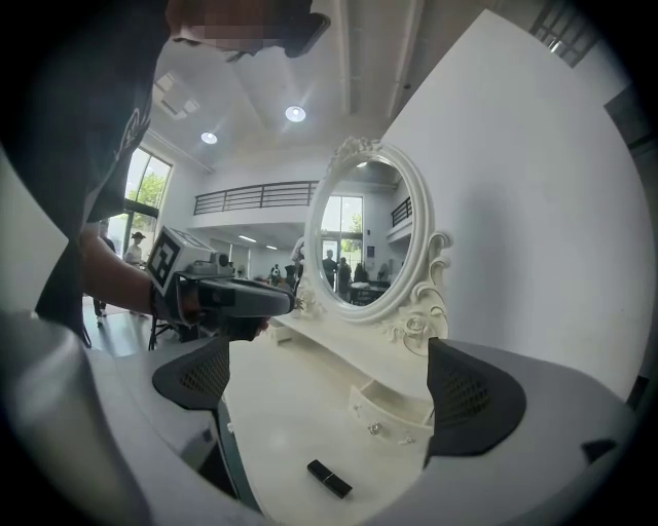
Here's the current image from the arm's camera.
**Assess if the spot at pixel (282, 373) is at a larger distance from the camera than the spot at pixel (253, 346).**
Nope.

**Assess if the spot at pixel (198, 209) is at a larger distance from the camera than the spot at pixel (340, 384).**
Yep.

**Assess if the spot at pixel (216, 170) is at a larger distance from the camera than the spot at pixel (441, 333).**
Yep.

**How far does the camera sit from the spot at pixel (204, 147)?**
Around 137.6 inches.

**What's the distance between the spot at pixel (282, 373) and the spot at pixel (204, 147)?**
Around 251.8 inches.

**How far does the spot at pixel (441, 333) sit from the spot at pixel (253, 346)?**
Around 24.8 inches.

